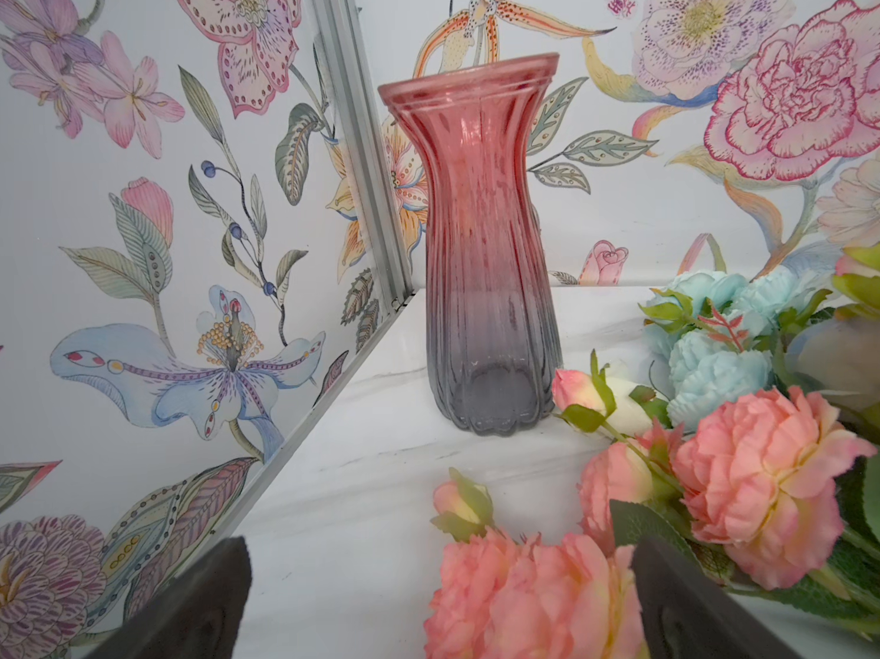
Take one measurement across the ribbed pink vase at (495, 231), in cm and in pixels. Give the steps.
Actual size ≈ 20.6 cm
Edges: (467, 69), (529, 425)
Apparent size = √((529 - 467)² + (425 - 69)²) = 361 px
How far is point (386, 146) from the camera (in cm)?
50.2
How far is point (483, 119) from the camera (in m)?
0.199
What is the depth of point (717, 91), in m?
0.372
